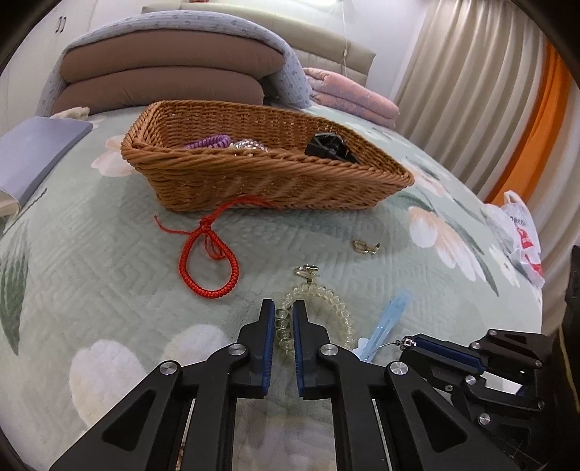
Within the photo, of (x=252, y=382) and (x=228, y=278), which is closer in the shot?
(x=252, y=382)

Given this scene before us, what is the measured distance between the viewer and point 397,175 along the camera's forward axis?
0.198m

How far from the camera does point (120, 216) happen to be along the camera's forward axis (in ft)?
0.484

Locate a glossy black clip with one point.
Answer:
(328,146)

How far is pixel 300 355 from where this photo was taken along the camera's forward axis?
7.9 centimetres

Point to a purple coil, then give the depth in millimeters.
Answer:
[210,141], 210 millimeters

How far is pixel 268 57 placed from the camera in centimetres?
44.8

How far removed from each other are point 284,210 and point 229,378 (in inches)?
6.49

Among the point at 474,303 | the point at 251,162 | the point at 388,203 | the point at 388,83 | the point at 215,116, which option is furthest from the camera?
the point at 388,83

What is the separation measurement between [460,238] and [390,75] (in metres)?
2.276

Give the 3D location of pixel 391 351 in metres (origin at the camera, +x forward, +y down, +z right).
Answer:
(0.131, 0.072, 0.073)

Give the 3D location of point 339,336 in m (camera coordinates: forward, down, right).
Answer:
(0.130, 0.056, 0.034)

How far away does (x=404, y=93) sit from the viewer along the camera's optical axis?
5.238ft

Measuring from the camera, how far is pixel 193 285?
0.124 meters

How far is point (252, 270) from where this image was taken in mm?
149

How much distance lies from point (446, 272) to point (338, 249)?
0.507 ft

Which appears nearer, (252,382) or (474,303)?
(252,382)

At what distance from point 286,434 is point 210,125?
12.42 inches

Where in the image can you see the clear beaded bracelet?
(337,311)

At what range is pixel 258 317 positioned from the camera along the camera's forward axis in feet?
0.418
